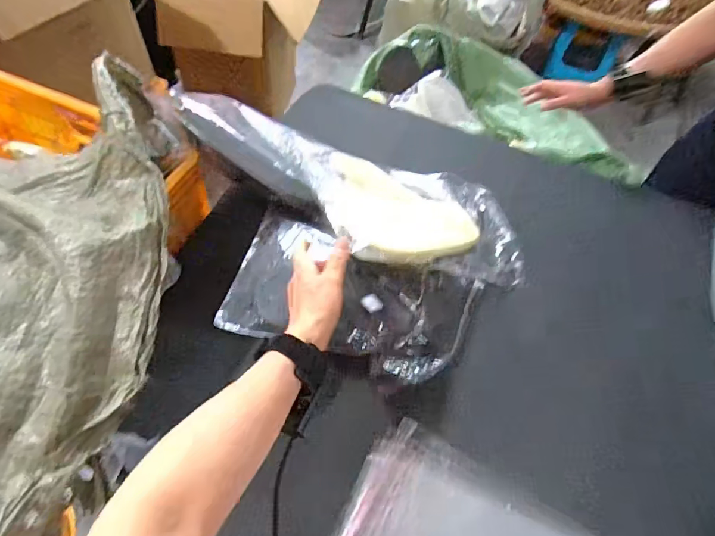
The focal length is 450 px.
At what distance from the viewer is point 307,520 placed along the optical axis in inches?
20.12

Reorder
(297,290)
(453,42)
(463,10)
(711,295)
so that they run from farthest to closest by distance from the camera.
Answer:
(463,10) → (453,42) → (711,295) → (297,290)

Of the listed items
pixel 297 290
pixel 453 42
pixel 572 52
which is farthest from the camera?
pixel 572 52

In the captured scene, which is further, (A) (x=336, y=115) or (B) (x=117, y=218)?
(A) (x=336, y=115)

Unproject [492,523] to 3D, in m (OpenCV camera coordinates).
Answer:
(0.153, 0.289, 0.513)

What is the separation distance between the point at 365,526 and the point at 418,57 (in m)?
1.14

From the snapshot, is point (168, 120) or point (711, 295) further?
point (711, 295)

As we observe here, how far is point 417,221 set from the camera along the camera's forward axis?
26.82 inches

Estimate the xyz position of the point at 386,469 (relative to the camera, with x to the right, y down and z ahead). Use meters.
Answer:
(0.034, 0.239, 0.539)

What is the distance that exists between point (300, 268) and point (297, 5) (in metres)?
1.62

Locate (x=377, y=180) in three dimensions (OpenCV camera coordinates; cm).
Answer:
(3.1, -13.7, 70.5)

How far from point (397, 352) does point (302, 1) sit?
64.94 inches

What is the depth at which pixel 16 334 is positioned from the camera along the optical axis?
47.9 cm

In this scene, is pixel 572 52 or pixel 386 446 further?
pixel 572 52

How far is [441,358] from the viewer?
619mm

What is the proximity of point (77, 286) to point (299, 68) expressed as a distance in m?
2.34

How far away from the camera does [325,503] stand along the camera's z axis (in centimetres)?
52.7

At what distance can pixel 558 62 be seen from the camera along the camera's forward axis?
8.303ft

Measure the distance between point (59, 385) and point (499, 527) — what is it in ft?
1.64

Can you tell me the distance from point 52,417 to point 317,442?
11.02 inches

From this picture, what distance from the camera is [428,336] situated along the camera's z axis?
0.61 m

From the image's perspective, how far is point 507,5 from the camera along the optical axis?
6.680 feet

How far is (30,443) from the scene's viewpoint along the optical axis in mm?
451
